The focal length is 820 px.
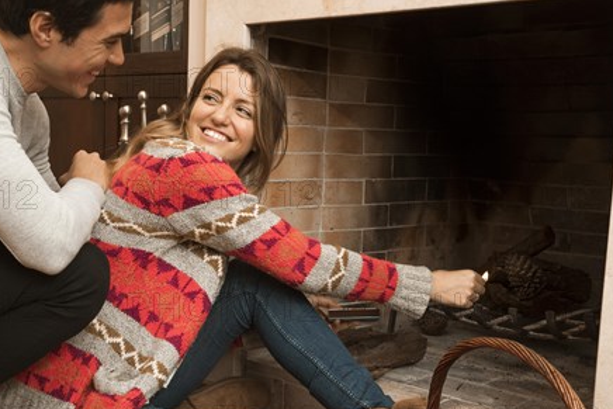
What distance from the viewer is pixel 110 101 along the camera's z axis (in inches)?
84.9

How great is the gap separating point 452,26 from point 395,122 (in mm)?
306

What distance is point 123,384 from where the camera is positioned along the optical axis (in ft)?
4.19

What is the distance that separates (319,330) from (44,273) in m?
0.49

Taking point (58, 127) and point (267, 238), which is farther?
point (58, 127)

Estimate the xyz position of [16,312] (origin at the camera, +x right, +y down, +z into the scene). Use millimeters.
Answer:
(-447, 167, 1234)

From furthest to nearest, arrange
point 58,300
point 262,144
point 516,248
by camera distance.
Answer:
point 516,248 > point 262,144 > point 58,300

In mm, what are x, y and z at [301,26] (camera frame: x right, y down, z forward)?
(-12, -415, 1918)

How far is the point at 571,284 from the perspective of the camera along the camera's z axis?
1.88m

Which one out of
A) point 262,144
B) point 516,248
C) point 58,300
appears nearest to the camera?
point 58,300

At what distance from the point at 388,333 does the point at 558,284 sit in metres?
0.40

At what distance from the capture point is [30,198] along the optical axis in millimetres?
1116

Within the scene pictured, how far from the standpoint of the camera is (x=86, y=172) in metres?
1.41

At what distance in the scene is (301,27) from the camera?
6.30 feet

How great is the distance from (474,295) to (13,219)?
0.75 metres

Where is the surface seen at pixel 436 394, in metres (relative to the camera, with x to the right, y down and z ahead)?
(0.19, 0.28, 1.23)

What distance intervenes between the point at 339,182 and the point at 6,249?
38.4 inches

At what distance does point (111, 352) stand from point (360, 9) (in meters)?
0.82

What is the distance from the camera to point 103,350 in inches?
52.0

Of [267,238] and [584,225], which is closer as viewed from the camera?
[267,238]

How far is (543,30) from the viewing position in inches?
84.7

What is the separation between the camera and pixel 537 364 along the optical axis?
1056 mm

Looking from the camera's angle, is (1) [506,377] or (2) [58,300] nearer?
(2) [58,300]
